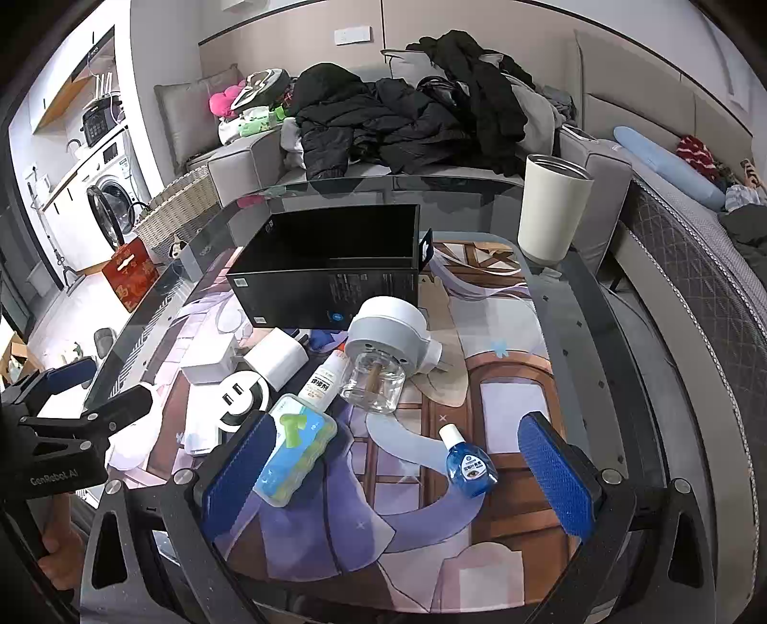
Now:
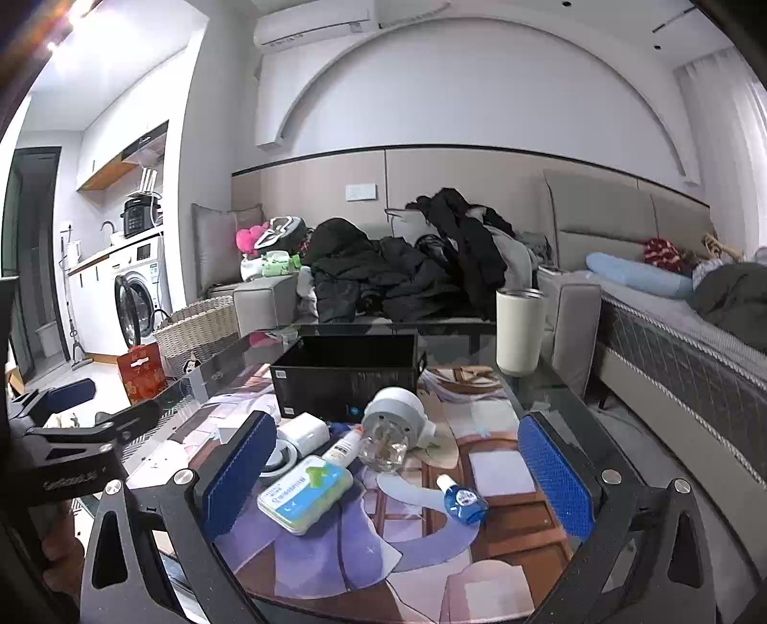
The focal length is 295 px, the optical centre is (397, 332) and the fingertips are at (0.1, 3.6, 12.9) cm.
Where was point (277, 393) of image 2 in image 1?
[242, 302]
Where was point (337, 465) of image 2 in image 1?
[316, 410]
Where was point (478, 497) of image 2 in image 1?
[486, 463]
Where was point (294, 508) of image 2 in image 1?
[271, 478]
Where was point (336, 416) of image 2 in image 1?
[316, 322]
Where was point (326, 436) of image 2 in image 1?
[303, 358]
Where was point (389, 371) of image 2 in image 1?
[380, 272]
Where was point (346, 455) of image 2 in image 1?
[327, 392]
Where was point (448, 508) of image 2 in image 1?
[451, 473]
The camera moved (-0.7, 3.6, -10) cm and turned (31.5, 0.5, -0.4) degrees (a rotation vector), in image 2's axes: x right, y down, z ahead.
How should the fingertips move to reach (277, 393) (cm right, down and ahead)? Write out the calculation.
Match in image 1: (242, 302)
Lens distortion: too large to triangulate
Depth by eye: about 33.7 cm
Right of the camera: about -14.7 cm
Down from the camera: about 7.5 cm
From the fingertips = (right, down, depth) - fingertips = (-14.7, 7.5, 33.7) - (0.1, 3.6, 12.9) = (-14.8, 3.9, 20.8) cm
Is that point where the fingertips would close? no
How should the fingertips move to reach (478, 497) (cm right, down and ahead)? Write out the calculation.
Match in image 1: (486, 463)
Lens distortion: noticeable, but triangulation still works here
Corrected for the turn = (486, 463) rotated by (-31.5, -0.5, 0.4) degrees = (534, 760)
Shift in y = 760 - 497 = 263 px
Pixels from centre = 760 - 332 = 428 px
Depth = (focal length * move down - pixels from centre * move ahead) / shift = (295 * 3.6 - 428 * (-10)) / 263 = (1062 - (-4280)) / 263 = 5342 / 263 = 20.3 cm
Right of the camera: about 6.5 cm
Down from the camera: about 13.1 cm
From the fingertips = (right, down, depth) - fingertips = (6.5, 13.1, 20.3) - (0.1, 3.6, 12.9) = (6.4, 9.5, 7.4) cm
Is that point where the fingertips would close? no
